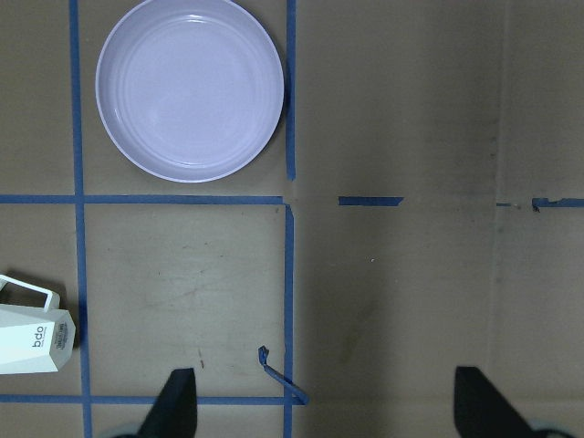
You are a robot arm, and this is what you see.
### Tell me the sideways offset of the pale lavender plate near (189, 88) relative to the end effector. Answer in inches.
left: 5.1 in

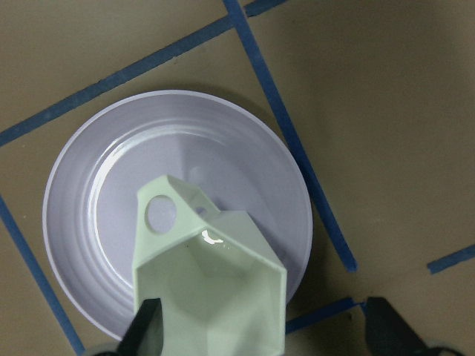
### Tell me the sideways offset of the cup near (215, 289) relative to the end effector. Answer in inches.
left: 1.2 in

